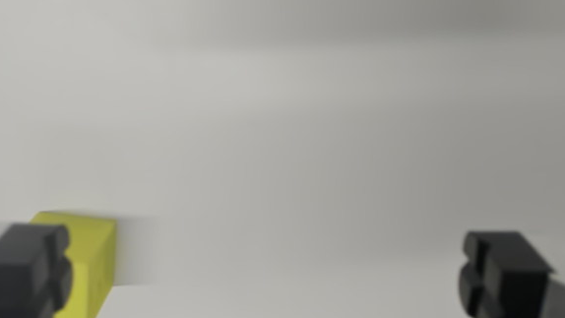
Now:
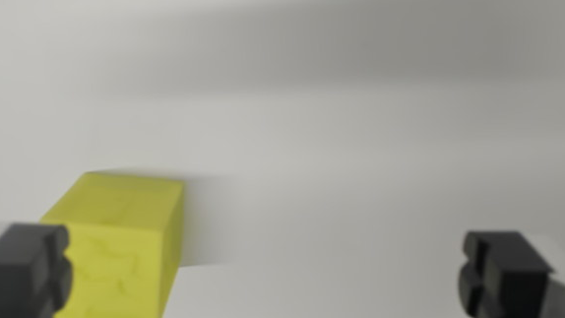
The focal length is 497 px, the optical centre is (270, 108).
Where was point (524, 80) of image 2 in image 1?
[372, 154]
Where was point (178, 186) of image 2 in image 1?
[111, 224]
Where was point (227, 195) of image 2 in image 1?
[150, 232]
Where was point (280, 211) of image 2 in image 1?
[191, 245]
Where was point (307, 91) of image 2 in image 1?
[210, 156]
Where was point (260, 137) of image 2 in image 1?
[175, 189]
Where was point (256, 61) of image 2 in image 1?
[171, 133]
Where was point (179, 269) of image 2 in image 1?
[112, 288]
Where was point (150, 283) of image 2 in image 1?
[79, 301]
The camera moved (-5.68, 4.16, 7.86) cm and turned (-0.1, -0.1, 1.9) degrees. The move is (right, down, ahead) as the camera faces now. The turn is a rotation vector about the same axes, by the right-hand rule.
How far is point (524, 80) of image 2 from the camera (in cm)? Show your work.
Match in image 1: (372, 154)
Lens distortion: small
With the camera's turn undone = (372, 154) rotated by (0.1, 0.1, -1.9) degrees = (374, 150)
Shift in x = 374 − 524 = -150 px
Pixels from centre = 374 − 270 = 104 px
Depth = (focal length × move right − pixels from centre × move ahead) ÷ shift = (497 × (-5.68) − 104 × 7.86) ÷ (-150) = (-2822.96 − 817.44) ÷ (-150) = -3640.4 ÷ (-150) = 24.3 cm
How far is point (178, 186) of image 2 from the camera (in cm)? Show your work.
Match in image 1: (111, 224)
Lens distortion: small
With the camera's turn undone = (111, 224) rotated by (0.1, 0.1, -1.9) degrees = (116, 228)
Shift in x = 116 − 178 = -62 px
Pixels from centre = 116 − 270 = -154 px
Depth = (focal length × move right − pixels from centre × move ahead) ÷ shift = (497 × (-5.68) − (-154) × 7.86) ÷ (-62) = (-2822.96 − (-1210.44)) ÷ (-62) = -1612.52 ÷ (-62) = 26.0 cm
